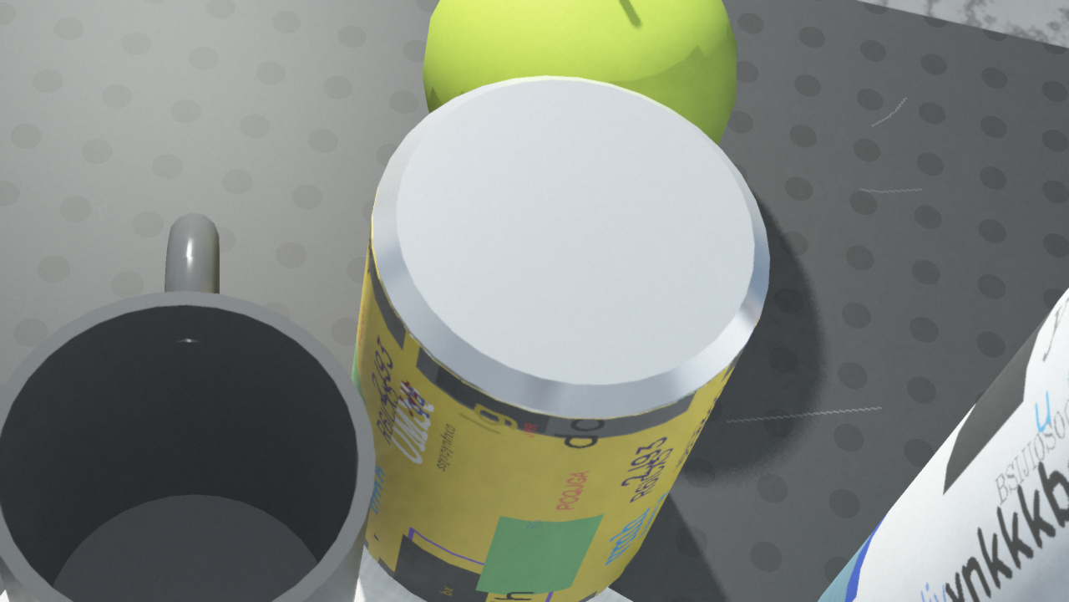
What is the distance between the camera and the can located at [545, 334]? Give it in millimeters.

297mm.

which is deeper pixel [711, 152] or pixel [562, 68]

Pixel [562, 68].

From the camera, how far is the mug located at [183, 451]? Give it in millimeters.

366mm.

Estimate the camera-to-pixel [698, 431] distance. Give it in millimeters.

333mm.

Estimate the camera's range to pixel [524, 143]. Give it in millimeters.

317mm.

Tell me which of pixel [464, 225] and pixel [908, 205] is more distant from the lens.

Pixel [908, 205].

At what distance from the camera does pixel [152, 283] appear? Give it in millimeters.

416mm.

